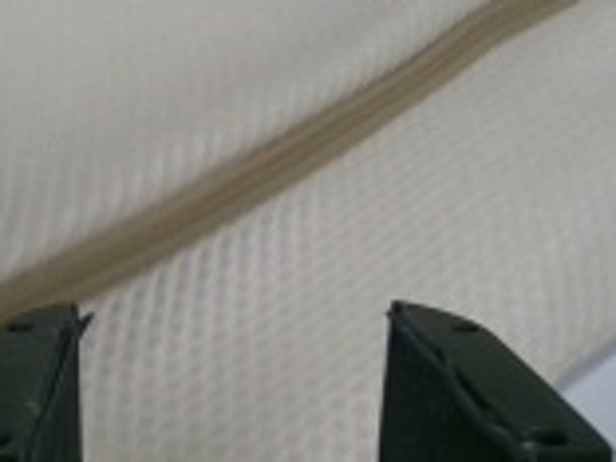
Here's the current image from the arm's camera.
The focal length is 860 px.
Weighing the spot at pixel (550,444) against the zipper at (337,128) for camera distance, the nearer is the spot at pixel (550,444).
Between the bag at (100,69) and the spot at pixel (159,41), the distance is 0.7 in.
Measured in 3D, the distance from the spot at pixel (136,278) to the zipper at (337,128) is 2.3 in.
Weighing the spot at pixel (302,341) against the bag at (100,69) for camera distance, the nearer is the spot at pixel (302,341).
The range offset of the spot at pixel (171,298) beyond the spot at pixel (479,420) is 3.0 in.
